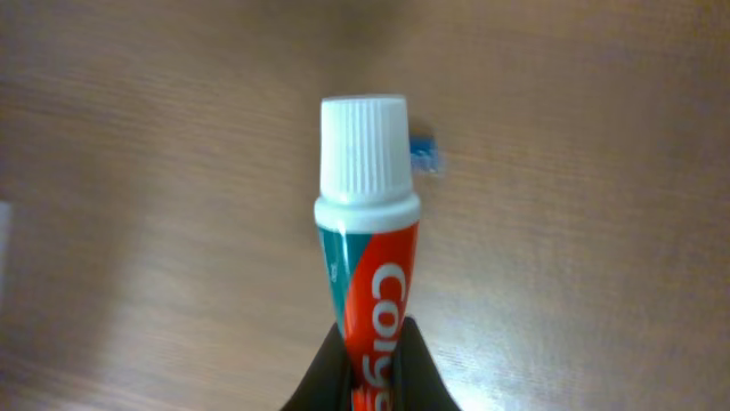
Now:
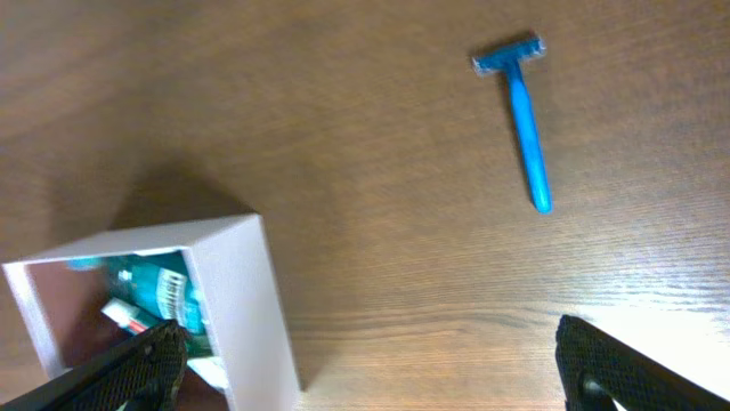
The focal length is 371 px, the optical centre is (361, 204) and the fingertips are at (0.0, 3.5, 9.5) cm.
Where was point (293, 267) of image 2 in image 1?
[35, 296]
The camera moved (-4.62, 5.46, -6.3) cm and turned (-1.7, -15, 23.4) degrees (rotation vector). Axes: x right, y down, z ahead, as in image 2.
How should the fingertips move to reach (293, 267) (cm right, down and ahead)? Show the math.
Match in image 1: (35, 296)
Lens distortion: small
Without the rotation = (35, 296) rotated by (1.7, 15, -23.4) degrees = (225, 357)
Parallax in y = 357 - 267 = 90 px
Pixels from centre = 357 - 204 = 153 px
Depth = (focal length * move down - pixels from centre * move ahead) / parallax = (371 * 5.46 - 153 * (-6.3)) / 90 = (2025.66 - (-963.9)) / 90 = 2989.56 / 90 = 33.2 cm
Right of the camera = (x - centre x) * depth / focal length = (293 - 361) * 33.2 / 371 = -6.1 cm
Down from the camera = (y - centre y) * depth / focal length = (267 - 204) * 33.2 / 371 = 5.6 cm
From the fingertips = (right, down, depth) - fingertips = (-6.1, 5.6, 33.2) - (0.0, 3.5, 9.5) = (-6.1, 2.1, 23.7) cm
Would closing now pinch that exact spot? no
